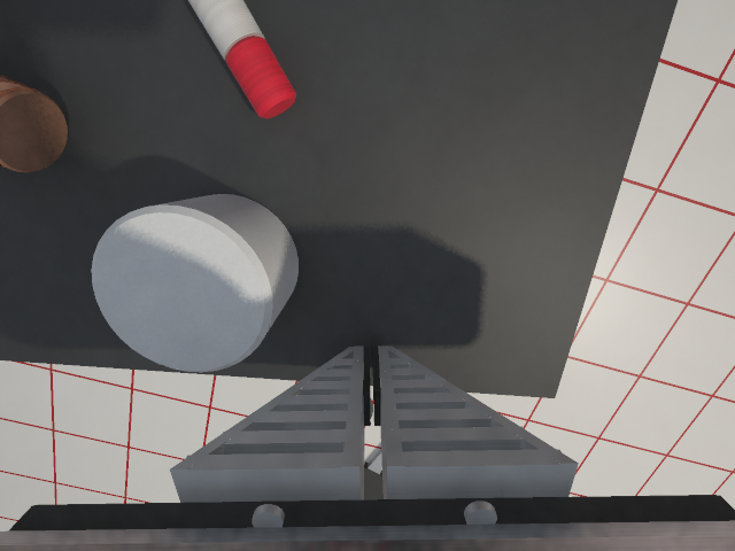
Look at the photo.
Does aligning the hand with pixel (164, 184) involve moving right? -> No
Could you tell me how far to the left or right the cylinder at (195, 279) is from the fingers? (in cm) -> 3.9 cm to the left to line up with the cylinder at (195, 279).
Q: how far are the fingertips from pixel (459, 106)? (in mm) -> approx 81 mm
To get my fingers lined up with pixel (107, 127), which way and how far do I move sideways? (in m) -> 0.073 m to the left or so.
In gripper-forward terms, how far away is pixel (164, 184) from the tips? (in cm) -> Looks like 0.8 cm.
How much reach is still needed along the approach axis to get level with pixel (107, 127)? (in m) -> About 0.009 m along the axis.
